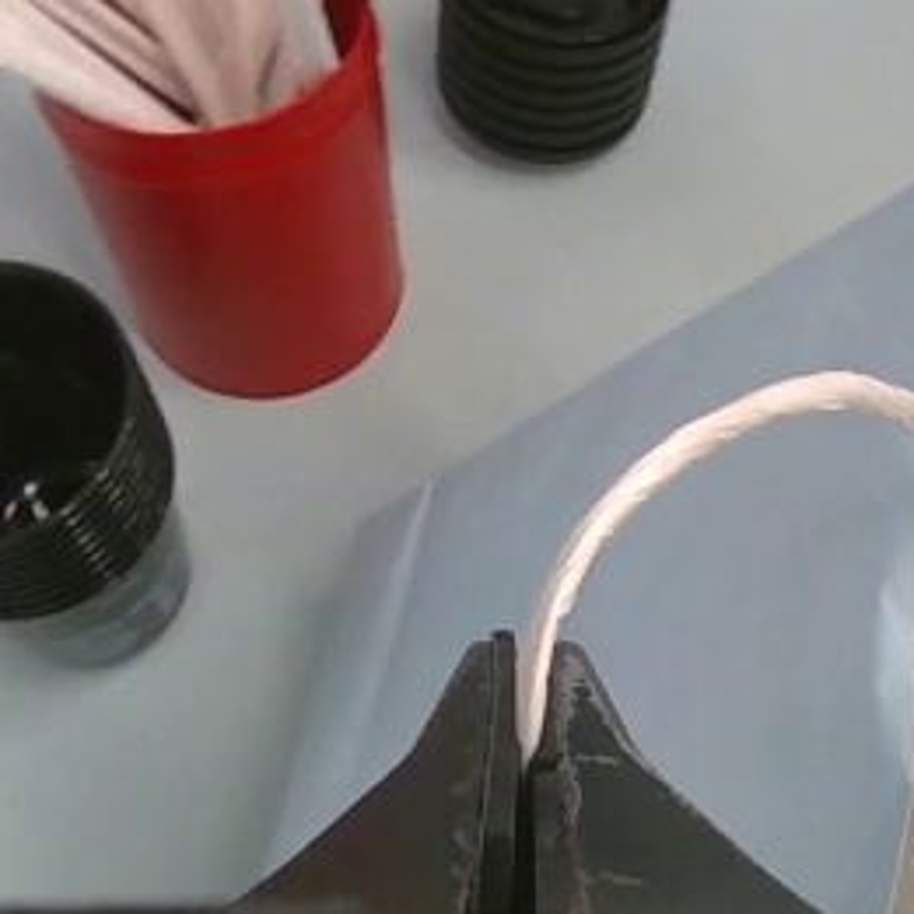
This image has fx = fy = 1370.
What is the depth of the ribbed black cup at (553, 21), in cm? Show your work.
Real size ≈ 8.5 cm
Edges: (439, 15), (663, 27)
Apparent size = √((663 − 439)² + (27 − 15)²) = 224 px
Distance = focal length × real size ÷ apparent size = 1370 × 8.5 ÷ 224 = 52.0 cm
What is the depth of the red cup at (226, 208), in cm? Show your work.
Real size ≈ 10.0 cm
Edges: (117, 259), (388, 134)
Apparent size = √((388 − 117)² + (259 − 134)²) = 298 px
Distance = focal length × real size ÷ apparent size = 1370 × 10.0 ÷ 298 = 46.0 cm
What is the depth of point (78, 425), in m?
0.430
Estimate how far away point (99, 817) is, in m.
0.454
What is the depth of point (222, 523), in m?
0.499
